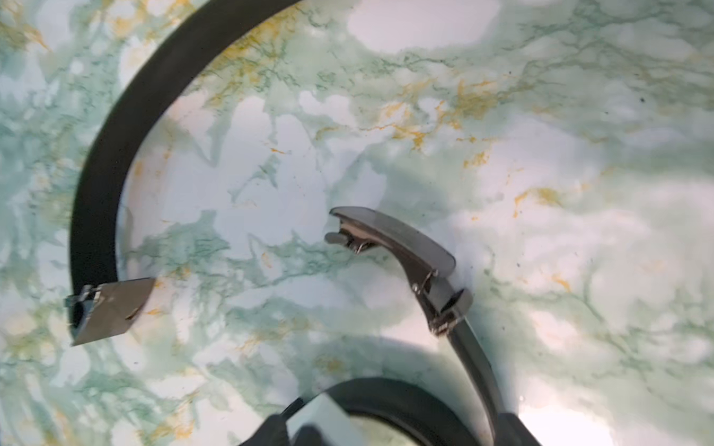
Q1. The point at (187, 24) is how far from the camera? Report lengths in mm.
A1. Approximately 236 mm.

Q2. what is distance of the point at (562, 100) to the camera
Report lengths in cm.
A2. Approximately 16 cm.

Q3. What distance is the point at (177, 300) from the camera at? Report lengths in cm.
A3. Approximately 29 cm.

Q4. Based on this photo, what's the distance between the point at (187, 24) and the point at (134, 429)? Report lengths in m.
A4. Approximately 0.32 m.

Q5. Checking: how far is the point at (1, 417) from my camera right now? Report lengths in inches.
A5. Approximately 17 in.

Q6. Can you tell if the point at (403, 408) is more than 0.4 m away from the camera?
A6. Nope.

